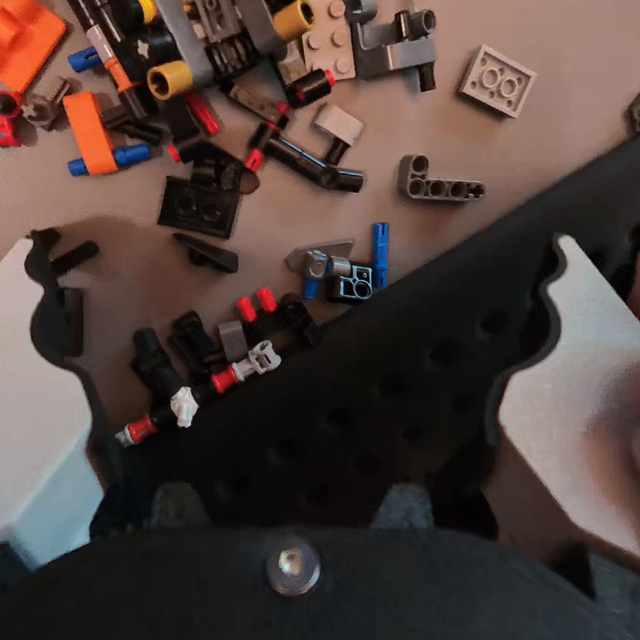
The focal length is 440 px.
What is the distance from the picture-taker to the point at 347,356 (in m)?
0.157

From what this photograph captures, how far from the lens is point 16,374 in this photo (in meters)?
0.076

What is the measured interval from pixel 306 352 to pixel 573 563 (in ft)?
0.340

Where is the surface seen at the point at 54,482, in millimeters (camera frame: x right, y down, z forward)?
(-37, 22, 63)

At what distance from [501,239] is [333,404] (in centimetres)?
8.5

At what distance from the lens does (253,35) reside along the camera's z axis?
0.101m

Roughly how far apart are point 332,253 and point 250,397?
58 mm

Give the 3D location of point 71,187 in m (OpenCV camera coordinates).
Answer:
(-0.077, -0.041, 0.128)

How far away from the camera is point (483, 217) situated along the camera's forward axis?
0.170 meters

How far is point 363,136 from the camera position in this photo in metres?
0.146

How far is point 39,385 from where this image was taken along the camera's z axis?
7.5 centimetres

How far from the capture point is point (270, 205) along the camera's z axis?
0.481 feet

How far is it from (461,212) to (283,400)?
9.6 cm

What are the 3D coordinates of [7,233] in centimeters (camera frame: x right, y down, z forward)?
(-9.7, -2.7, 12.9)

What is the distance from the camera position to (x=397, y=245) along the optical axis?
16.5 centimetres

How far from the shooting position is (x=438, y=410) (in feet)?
0.569
